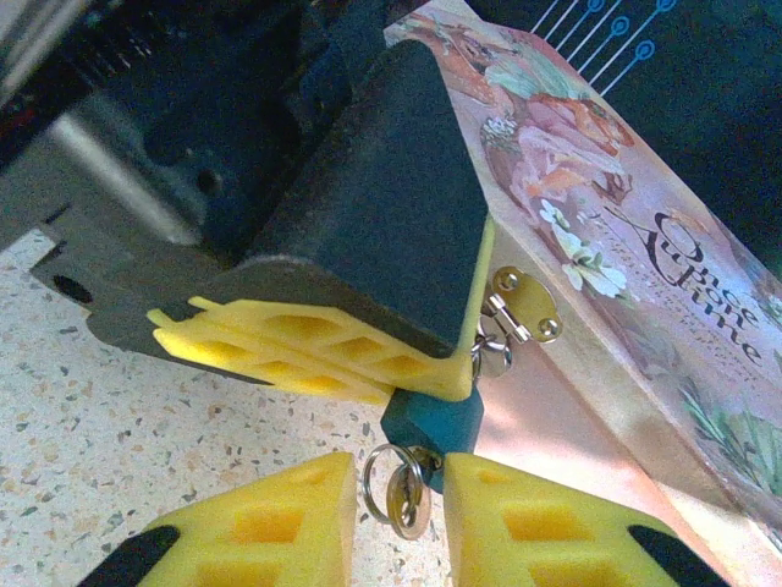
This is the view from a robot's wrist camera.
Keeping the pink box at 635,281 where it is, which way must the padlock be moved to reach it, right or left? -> right
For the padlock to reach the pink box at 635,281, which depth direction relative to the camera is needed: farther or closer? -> farther
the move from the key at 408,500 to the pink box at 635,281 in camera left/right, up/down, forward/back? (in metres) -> 0.073 to the right / 0.044 up / 0.056 forward
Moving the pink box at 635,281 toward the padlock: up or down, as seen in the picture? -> down
